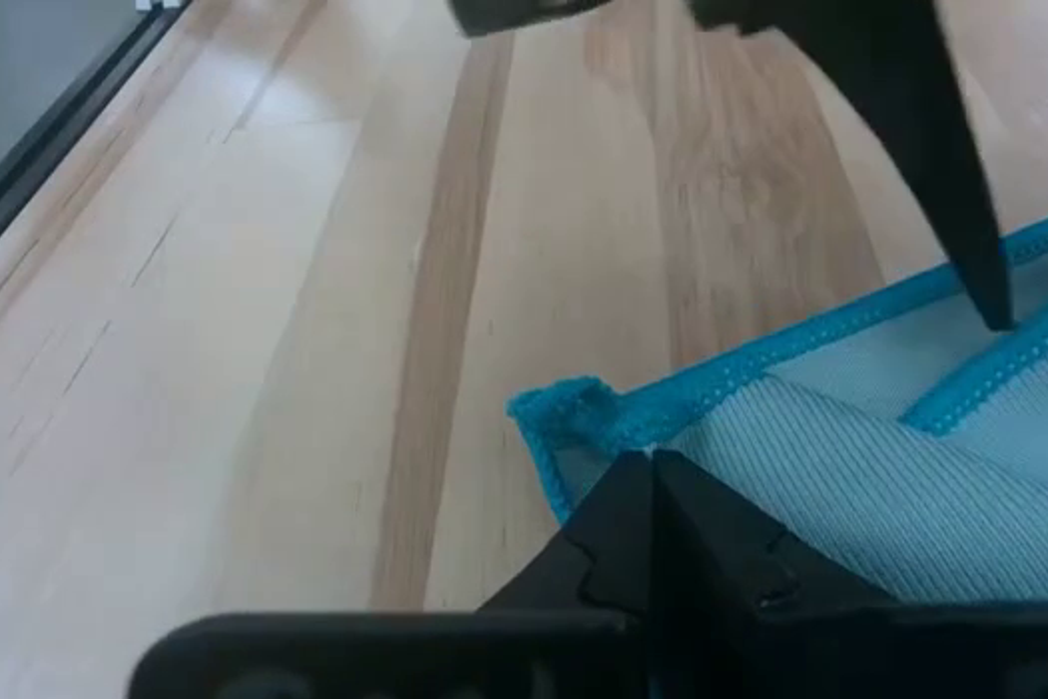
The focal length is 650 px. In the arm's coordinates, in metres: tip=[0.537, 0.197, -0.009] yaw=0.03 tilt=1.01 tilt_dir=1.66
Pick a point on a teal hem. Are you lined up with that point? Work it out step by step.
Teal hem: at (571, 412)
Spot straight below the gripper: (648, 484)
Error right in the picture ~ -0.013 m
Error up in the picture ~ 0.012 m
Picture right, in the arm's axes = (cos(yaw), sin(yaw)) = (cos(0.03), sin(0.03)) = (1.000, 0.030)
Picture up, in the arm's axes = (-sin(yaw), cos(yaw)) = (-0.030, 1.000)
Move = error right * picture right + error up * picture up = -0.013 * (1.000, 0.030) + 0.012 * (-0.030, 1.000) = (-0.013, 0.012) m
New position = tip + move = (0.537, 0.197) + (-0.013, 0.012) = (0.524, 0.209) m
Distance to move = sqrt((-0.013)**2 + 0.012**2) = 0.018 m
Lined up (within 0.02 m)? 0.018 < 0.02, so yes
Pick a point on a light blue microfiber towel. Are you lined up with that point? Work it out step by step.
Light blue microfiber towel: at (989, 466)
Spot straight below the gripper: (648, 484)
Error right in the picture ~ 0.056 m
Error up in the picture ~ -0.001 m
Picture right, in the arm's axes = (cos(yaw), sin(yaw)) = (cos(0.03), sin(0.03)) = (1.000, 0.030)
Picture up, in the arm's axes = (-sin(yaw), cos(yaw)) = (-0.030, 1.000)
Move = error right * picture right + error up * picture up = 0.056 * (1.000, 0.030) + (-0.001) * (-0.030, 1.000) = (0.056, 0.001) m
New position = tip + move = (0.537, 0.197) + (0.056, 0.001) = (0.593, 0.198) m
Distance to move = sqrt(0.056**2 + 0.001**2) = 0.056 m
Lined up (within 0.02 m)? 0.056 >= 0.02, so no
